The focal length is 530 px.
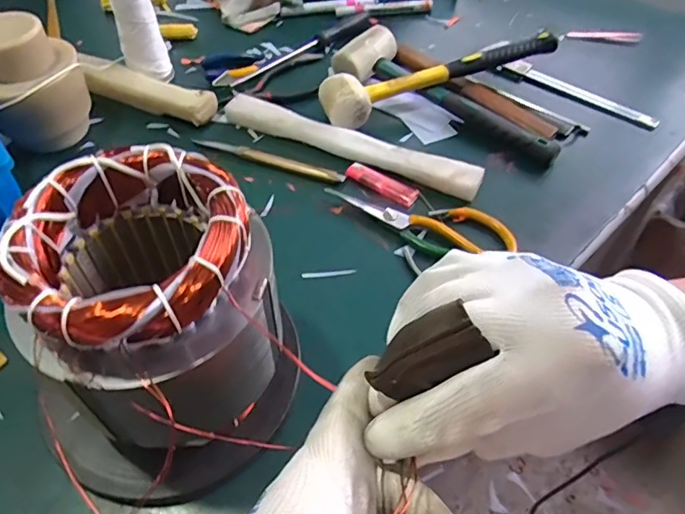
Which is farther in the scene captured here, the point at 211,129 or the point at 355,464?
the point at 211,129

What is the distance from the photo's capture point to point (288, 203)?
0.537 metres

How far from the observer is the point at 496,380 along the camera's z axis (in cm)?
18.1

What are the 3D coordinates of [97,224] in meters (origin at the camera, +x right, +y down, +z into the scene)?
(-0.154, -0.020, 0.322)

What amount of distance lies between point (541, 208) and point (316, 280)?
0.246 metres

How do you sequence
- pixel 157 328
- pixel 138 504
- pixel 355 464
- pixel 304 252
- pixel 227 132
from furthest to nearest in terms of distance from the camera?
pixel 227 132
pixel 304 252
pixel 138 504
pixel 157 328
pixel 355 464

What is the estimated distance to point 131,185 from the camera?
319 millimetres

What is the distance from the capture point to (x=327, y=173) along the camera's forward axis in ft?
1.807

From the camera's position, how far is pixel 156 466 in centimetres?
36.0

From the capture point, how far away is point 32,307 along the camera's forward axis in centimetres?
24.3

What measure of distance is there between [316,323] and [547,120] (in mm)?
364

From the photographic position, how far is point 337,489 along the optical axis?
178 mm

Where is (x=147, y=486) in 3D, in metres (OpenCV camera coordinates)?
(-0.133, 0.157, 0.354)

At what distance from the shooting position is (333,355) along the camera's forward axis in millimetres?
428

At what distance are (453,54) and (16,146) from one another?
2.122ft

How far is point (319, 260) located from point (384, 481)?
0.302 metres

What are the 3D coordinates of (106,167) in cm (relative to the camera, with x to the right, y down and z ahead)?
(-14.1, -5.3, 30.7)

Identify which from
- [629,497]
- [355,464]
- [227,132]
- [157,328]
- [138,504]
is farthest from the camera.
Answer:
[629,497]

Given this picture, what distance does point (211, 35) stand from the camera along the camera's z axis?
29.45 inches

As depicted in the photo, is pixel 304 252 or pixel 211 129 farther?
pixel 211 129

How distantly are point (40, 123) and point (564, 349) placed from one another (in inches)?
23.51

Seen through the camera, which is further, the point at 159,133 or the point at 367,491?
the point at 159,133

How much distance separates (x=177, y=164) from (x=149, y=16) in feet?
1.335
